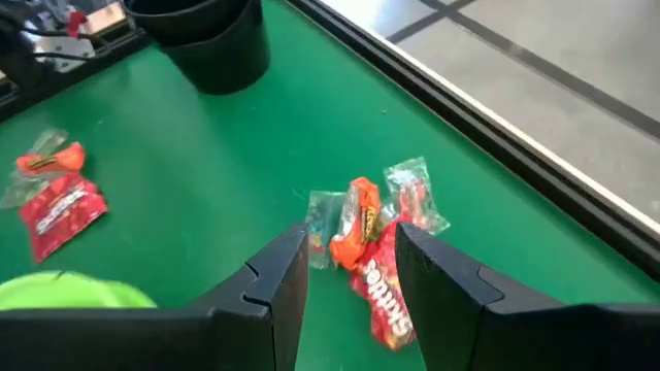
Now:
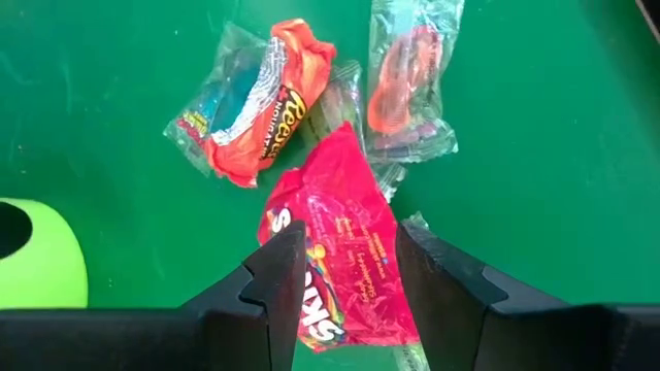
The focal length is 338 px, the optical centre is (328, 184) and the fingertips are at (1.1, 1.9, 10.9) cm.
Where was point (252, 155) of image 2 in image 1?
[356, 243]
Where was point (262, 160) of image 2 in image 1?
[361, 245]
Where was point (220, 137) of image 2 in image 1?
[336, 238]
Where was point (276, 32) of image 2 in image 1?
[353, 183]
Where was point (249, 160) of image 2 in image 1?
[355, 246]
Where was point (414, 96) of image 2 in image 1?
[421, 206]
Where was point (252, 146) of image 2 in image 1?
[355, 238]
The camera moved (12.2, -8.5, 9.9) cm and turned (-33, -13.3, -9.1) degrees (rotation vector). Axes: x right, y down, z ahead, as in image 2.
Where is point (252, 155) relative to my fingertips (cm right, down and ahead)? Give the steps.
Same point in image 1: (356, 243)
Lens distortion: small
Without the rotation = (356, 243) rotated by (33, 13.3, 9.1) degrees = (451, 49)
Shift in x = 451 - 252 = 199 px
Pixels from centre = 451 - 328 = 123 px
Depth = (focal length · move right - pixels from centre · move ahead) / shift = (338 · 12.2 - 123 · 9.9) / 199 = (4123.6 - 1217.7) / 199 = 2905.9 / 199 = 14.6 cm
Right of the camera = (x - centre x) · depth / focal length = (252 - 328) · 14.6 / 338 = -3.3 cm
Down from the camera = (y - centre y) · depth / focal length = (155 - 184) · 14.6 / 338 = -1.3 cm
From the fingertips = (right, down, depth) - fingertips = (-3.3, -1.3, 14.6) - (1.1, 1.9, 10.9) = (-4.4, -3.2, 3.7) cm
Would closing now pinch that exact spot? no
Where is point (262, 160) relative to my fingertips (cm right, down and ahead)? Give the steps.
Same point in image 1: (361, 245)
Lens distortion: small
Without the rotation = (361, 245) rotated by (33, 13.3, 9.1) degrees = (456, 52)
Shift in x = 456 - 262 = 194 px
Pixels from centre = 456 - 328 = 128 px
Depth = (focal length · move right - pixels from centre · move ahead) / shift = (338 · 12.2 - 128 · 9.9) / 194 = (4123.6 - 1267.2) / 194 = 2856.4 / 194 = 14.7 cm
Right of the camera = (x - centre x) · depth / focal length = (262 - 328) · 14.7 / 338 = -2.9 cm
Down from the camera = (y - centre y) · depth / focal length = (160 - 184) · 14.7 / 338 = -1.0 cm
From the fingertips = (right, down, depth) - fingertips = (-2.9, -1.0, 14.7) - (1.1, 1.9, 10.9) = (-4.0, -2.9, 3.8) cm
Would closing now pinch that exact spot? no
